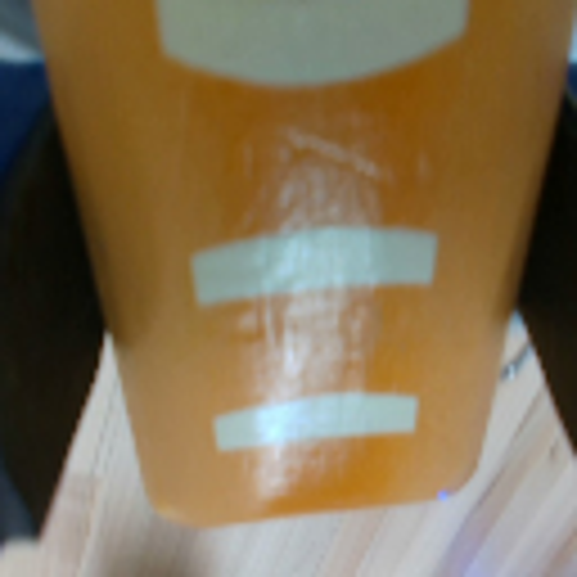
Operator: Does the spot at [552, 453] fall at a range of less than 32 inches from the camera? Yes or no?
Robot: Yes
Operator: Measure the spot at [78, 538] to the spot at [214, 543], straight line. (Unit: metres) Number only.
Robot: 0.090
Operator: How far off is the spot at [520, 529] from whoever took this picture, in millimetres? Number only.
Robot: 454
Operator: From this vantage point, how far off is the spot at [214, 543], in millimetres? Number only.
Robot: 394
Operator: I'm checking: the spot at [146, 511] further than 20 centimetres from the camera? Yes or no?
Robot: Yes
